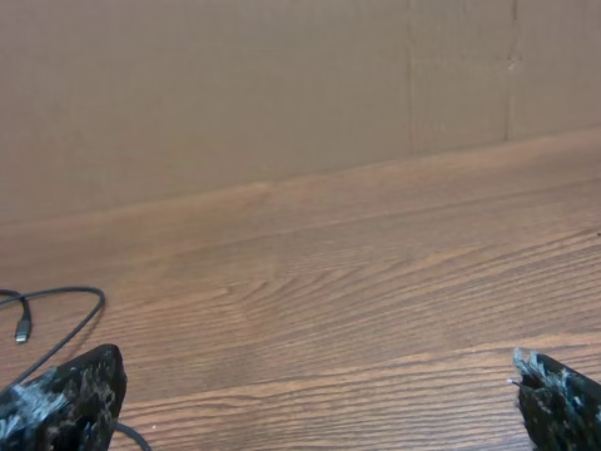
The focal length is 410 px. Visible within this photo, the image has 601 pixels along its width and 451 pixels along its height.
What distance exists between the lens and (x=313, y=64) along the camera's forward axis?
552 mm

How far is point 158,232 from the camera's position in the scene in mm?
546

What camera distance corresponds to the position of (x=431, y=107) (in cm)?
57.9

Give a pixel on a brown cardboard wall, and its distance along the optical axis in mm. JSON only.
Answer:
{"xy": [302, 88], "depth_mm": 567}

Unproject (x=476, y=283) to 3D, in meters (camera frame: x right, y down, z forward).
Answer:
(0.155, 0.051, 0.347)

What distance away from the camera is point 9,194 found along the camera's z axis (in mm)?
646

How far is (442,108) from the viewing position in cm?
58.0

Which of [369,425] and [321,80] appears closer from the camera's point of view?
[369,425]

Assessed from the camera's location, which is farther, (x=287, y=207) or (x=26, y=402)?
(x=287, y=207)

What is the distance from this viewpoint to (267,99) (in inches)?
22.62

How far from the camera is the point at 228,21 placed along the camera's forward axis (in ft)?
1.729

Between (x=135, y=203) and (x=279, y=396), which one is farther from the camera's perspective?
(x=135, y=203)

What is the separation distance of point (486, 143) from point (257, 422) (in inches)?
20.62

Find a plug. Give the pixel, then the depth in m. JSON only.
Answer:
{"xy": [21, 328], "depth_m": 0.413}

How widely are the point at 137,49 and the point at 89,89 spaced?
90mm

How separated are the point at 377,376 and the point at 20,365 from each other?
1.028ft

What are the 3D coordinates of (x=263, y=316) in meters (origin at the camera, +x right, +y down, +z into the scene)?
(-0.032, 0.081, 0.366)

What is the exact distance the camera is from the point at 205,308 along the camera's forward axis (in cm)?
39.1

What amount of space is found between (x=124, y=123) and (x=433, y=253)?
461 mm
